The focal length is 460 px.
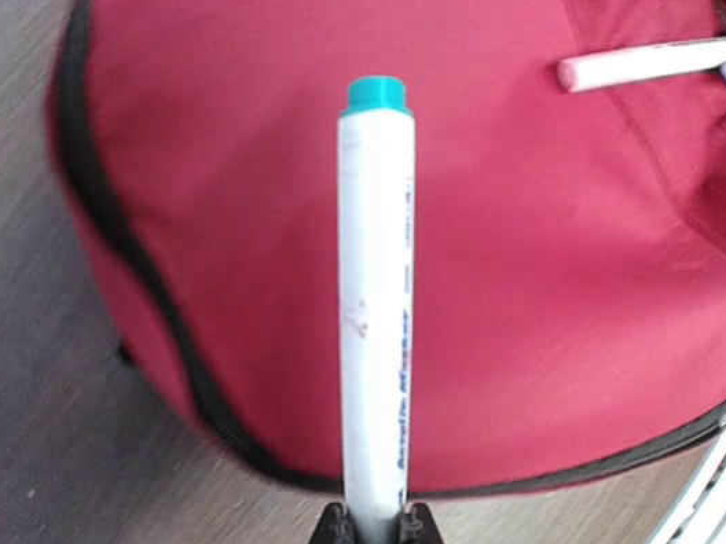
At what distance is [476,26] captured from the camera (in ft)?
0.45

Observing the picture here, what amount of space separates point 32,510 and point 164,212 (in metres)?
0.22

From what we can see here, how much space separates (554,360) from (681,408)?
0.06 meters

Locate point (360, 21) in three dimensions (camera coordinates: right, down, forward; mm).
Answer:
(-1, -80, 134)

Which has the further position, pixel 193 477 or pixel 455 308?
pixel 193 477

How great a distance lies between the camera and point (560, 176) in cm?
14.2

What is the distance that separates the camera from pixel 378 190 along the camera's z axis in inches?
2.83

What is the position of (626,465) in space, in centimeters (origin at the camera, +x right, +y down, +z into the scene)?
(8.9, 6.5, 13.0)

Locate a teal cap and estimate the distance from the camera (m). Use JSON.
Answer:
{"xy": [377, 94], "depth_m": 0.071}

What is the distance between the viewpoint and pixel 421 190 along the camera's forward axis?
0.14 meters

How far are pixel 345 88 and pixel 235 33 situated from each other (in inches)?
1.53

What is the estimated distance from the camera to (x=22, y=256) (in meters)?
0.22

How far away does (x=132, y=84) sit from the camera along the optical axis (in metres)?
0.12

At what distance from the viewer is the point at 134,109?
0.403 feet

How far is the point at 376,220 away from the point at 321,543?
58mm

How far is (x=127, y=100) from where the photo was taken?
0.12 metres

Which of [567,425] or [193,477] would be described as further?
[193,477]

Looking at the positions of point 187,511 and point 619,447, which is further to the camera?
point 187,511
